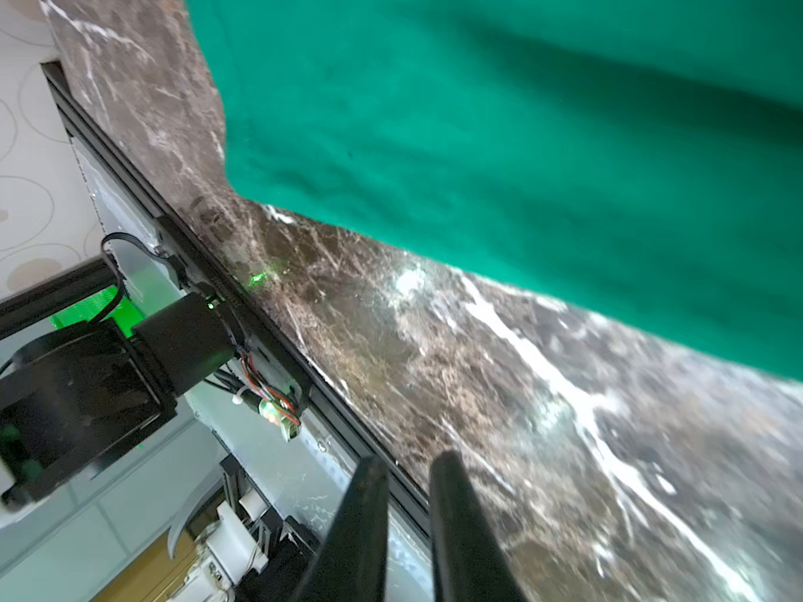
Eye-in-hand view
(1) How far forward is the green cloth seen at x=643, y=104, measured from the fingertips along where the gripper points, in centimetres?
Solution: About 3.0 centimetres.
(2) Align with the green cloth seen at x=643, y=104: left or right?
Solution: Right.
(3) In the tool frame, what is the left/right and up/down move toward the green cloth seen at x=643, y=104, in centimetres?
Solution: Right 5.1 centimetres and up 7.5 centimetres.
